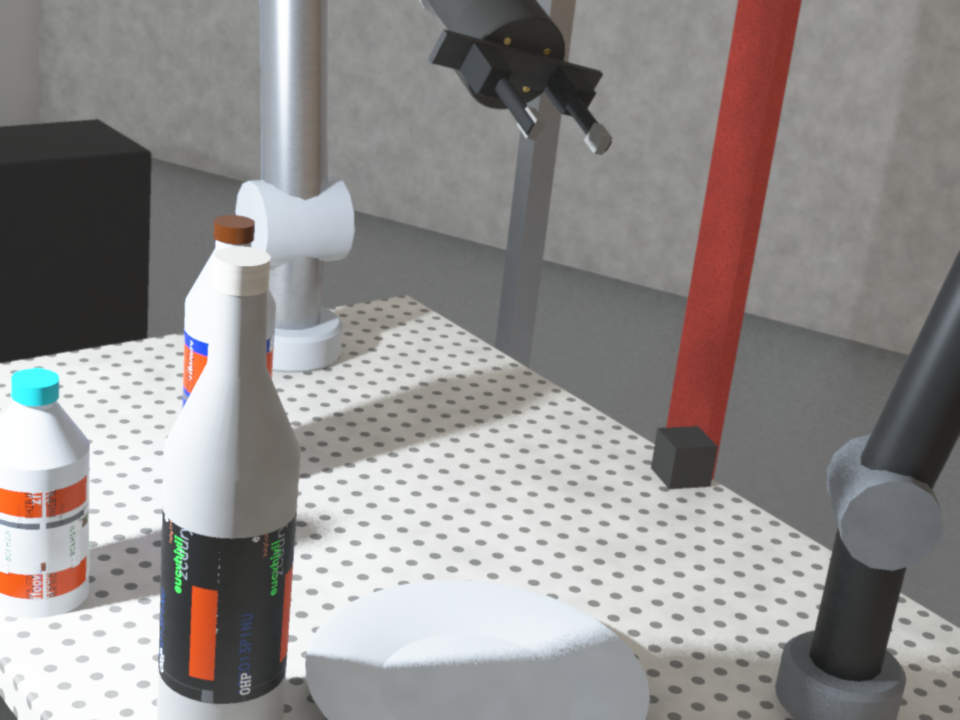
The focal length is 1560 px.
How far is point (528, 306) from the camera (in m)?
2.646
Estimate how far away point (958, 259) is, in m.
0.907
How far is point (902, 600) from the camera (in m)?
1.166
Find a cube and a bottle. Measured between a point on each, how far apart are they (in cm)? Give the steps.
Cube: at (684, 457), depth ≈ 128.4 cm
Bottle: at (42, 501), depth ≈ 99.4 cm
Offset in the image plane ≈ 44.8 cm
Depth offset = 128.4 − 99.4 = 29.0 cm
Distance = √(offset in the image plane² + depth offset²) = √(44.8² + 29.0²) = 53.4 cm
